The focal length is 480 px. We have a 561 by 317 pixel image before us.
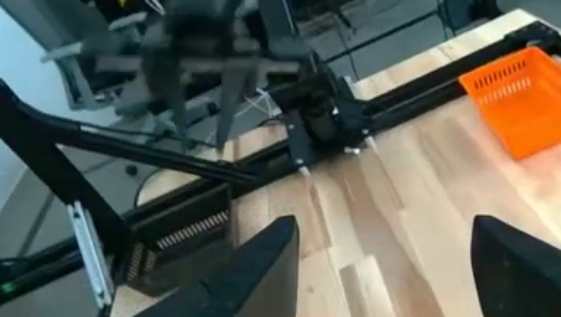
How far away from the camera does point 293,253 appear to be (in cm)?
9.4

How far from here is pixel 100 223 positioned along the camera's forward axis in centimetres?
74.2

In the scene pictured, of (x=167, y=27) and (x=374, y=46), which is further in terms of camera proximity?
(x=374, y=46)

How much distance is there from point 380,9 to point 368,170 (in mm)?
2885

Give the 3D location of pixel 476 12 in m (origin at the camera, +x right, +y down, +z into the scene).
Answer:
(1.139, -0.847, 2.609)

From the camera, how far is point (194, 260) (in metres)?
0.62

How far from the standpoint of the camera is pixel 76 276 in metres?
0.79

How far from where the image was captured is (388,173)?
630 mm

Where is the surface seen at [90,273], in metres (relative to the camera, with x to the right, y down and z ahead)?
(-0.262, 0.161, 0.705)

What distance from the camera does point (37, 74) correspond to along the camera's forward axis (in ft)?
10.50

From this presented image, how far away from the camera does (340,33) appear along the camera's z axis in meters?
3.24

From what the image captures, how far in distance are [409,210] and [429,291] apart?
0.396ft

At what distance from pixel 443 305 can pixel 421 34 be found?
2.54 meters

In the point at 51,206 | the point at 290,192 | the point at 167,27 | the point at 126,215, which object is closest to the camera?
the point at 167,27

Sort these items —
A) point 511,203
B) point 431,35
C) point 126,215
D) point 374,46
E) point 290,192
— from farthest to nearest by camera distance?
point 374,46 → point 431,35 → point 126,215 → point 290,192 → point 511,203

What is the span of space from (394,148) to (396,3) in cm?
285.1

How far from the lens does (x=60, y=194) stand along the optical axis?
0.71m

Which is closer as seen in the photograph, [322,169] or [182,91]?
[182,91]

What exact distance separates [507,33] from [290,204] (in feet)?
1.50

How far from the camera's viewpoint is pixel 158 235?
0.72 m

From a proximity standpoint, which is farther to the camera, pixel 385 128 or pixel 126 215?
pixel 126 215

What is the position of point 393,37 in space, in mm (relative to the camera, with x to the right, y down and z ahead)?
(698, -743, 2843)

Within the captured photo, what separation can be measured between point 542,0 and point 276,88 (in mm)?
2430
